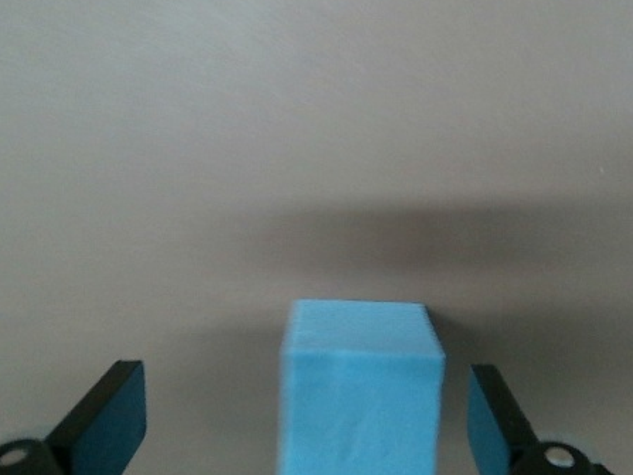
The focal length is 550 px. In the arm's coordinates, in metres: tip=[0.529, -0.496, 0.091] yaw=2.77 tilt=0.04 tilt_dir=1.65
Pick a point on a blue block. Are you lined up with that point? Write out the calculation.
Blue block: pixel (357, 410)
Where the gripper would land: (310, 354)
Offset right in the image ≈ 0.015 m
Offset up in the image ≈ -0.019 m
Image right, in the arm's axes = (cos(yaw), sin(yaw)) = (cos(2.77), sin(2.77)) = (-0.932, 0.363)
Image up, in the arm's axes = (-sin(yaw), cos(yaw)) = (-0.363, -0.932)
Move = offset right * image right + offset up * image up = 0.015 * (-0.932, 0.363) + (-0.019) * (-0.363, -0.932) = (-0.007, 0.023) m
New position = tip + move = (0.529, -0.496) + (-0.007, 0.023) = (0.522, -0.473) m
Length of the move = sqrt((-0.007)^2 + 0.023^2) = 0.024 m
Lined up (within 0.02 m)? 0.024 >= 0.02, so no
